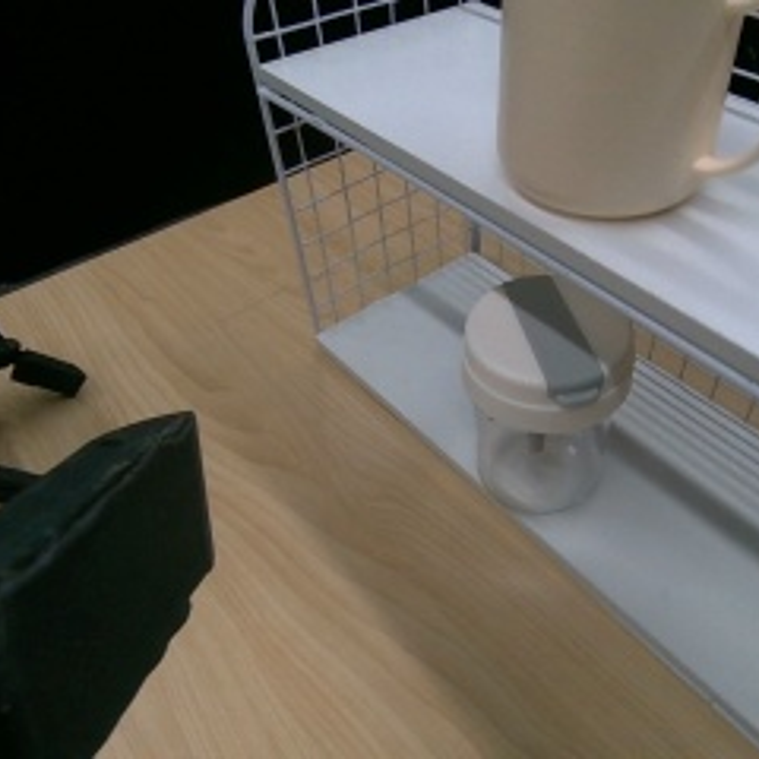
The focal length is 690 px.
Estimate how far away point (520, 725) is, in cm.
32.4
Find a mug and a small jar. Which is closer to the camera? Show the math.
Mug: pixel (615, 64), depth: about 21.0 cm
Small jar: pixel (545, 371), depth: about 30.0 cm
Depths: 21.0 < 30.0
Answer: mug
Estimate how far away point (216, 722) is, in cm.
32.6
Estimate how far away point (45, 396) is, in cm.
47.4
